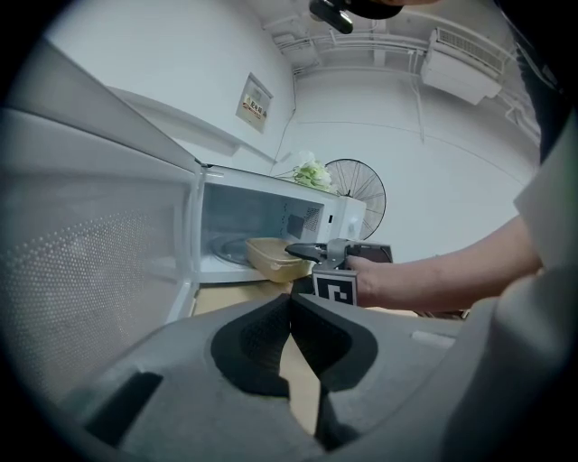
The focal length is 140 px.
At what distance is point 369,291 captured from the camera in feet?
0.52

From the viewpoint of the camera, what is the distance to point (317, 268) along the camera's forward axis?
17.7 centimetres

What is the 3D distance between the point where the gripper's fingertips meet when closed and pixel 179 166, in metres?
0.18

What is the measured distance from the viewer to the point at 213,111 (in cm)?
79.8

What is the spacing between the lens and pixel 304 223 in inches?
16.88

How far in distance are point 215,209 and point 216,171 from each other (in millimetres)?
282

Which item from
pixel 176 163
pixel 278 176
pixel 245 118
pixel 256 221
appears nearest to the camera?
pixel 176 163

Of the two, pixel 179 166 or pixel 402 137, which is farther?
pixel 402 137

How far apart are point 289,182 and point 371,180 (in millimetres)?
1134

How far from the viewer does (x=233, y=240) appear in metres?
0.46

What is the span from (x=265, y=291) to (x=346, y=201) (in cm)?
30.9

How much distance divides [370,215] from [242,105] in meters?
1.62

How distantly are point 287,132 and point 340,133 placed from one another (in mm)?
715

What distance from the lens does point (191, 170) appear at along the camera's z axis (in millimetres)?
155

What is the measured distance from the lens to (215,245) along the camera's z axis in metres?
0.38

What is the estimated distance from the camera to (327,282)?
0.16 metres

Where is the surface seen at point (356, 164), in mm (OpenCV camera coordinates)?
(587, -550, 1052)

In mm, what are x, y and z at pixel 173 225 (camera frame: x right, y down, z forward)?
(-150, -4, 148)

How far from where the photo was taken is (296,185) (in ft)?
0.97

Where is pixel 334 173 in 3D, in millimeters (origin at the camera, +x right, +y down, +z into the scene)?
(397, -469, 1097)

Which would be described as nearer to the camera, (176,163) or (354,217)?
(176,163)

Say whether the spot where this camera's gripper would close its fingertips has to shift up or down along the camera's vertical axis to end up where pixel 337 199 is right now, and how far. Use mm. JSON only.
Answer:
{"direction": "up", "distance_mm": 131}

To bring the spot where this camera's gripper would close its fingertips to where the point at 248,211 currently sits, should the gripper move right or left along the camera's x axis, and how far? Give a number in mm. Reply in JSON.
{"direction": "left", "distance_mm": 163}

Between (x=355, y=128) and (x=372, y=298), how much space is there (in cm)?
196.8

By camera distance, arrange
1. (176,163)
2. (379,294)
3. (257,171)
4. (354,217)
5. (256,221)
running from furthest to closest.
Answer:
(257,171) > (256,221) > (354,217) > (379,294) > (176,163)

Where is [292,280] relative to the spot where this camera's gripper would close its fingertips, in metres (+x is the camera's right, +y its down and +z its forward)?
(0.000, 0.057, 0.169)
